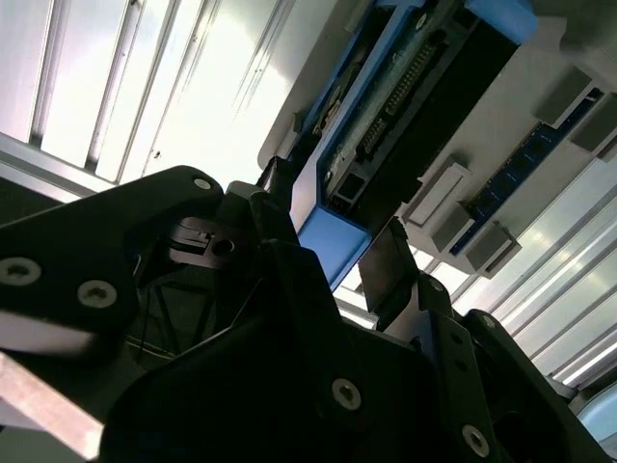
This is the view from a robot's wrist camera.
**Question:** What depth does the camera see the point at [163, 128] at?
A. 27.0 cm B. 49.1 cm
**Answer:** A

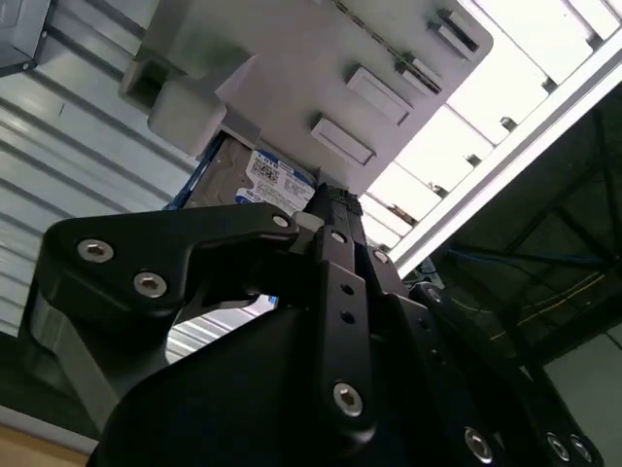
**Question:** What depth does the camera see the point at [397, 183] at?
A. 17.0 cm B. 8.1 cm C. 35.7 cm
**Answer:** C

